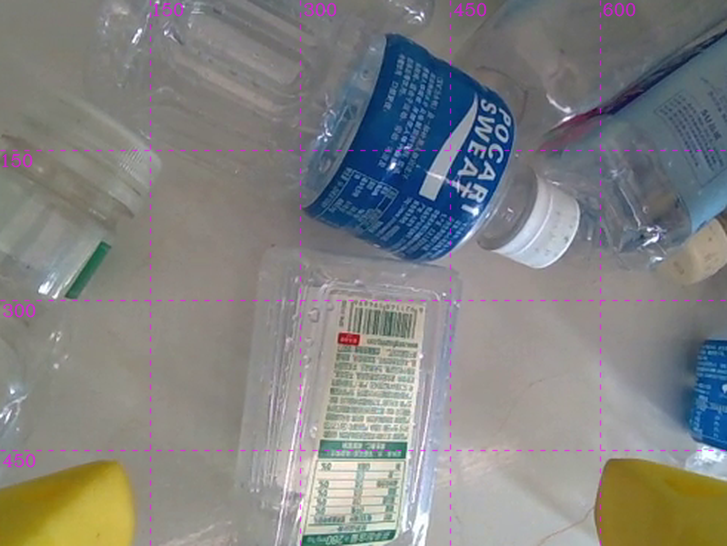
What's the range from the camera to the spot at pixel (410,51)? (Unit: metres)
About 0.170 metres

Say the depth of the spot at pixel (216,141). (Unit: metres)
About 0.163 metres

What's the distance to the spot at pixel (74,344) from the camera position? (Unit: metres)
About 0.192 metres

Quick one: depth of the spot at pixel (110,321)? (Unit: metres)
About 0.196 metres

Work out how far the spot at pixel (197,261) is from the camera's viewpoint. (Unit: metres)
About 0.205 metres

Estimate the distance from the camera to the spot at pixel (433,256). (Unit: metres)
About 0.189 metres

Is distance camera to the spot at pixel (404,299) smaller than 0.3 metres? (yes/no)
Yes

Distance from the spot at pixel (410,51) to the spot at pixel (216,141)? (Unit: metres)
About 0.062 metres

